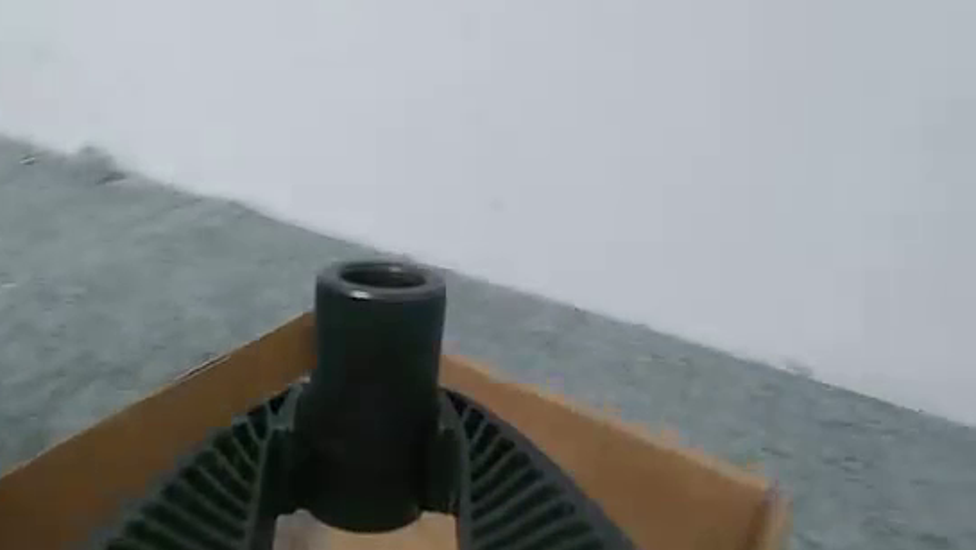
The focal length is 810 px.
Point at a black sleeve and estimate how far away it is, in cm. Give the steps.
Location: (376, 384)
Edge pixels: (303, 390), (437, 401)
Size in the image = √((437 − 303)² + (401 − 390)²) = 134 px
Actual size ≈ 1.9 cm
Distance = focal length × actual size ÷ size in the image = 810 × 1.9 ÷ 134 = 11.5 cm
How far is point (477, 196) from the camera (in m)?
0.438
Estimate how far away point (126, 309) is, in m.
0.374
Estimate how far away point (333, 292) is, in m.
0.105
